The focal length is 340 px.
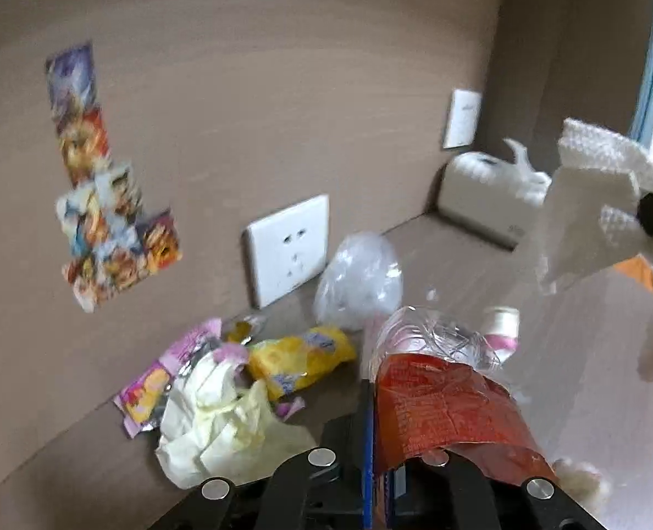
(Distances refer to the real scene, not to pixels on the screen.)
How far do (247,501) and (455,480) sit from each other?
5.0cm

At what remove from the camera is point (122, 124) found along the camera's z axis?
15.8cm

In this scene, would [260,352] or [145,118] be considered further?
[260,352]

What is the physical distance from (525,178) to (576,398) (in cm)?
27.5

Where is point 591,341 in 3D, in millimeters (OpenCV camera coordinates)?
(280, 74, 272)

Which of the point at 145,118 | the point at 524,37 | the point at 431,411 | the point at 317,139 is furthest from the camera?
the point at 524,37

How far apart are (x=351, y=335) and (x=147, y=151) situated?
8.30 inches

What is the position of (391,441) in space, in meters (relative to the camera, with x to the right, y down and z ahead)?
(0.017, 0.049, 0.083)

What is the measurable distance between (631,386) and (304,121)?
1.317 feet

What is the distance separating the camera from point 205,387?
0.558 feet

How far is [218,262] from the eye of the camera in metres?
0.257

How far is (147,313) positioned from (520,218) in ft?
1.365

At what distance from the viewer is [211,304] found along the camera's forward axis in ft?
0.877

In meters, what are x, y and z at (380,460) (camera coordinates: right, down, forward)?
(0.013, 0.052, 0.079)

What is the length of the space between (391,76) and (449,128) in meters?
0.150

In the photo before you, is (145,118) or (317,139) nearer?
(145,118)

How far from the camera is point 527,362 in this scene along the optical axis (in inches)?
9.95

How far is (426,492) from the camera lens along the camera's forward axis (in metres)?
0.063

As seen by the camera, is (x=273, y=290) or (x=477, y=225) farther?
(x=477, y=225)

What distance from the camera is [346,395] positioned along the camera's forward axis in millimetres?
232

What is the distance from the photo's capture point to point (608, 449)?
0.562 feet

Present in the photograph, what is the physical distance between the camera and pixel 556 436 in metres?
0.191

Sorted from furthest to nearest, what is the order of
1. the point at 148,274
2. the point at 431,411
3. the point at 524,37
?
1. the point at 524,37
2. the point at 148,274
3. the point at 431,411
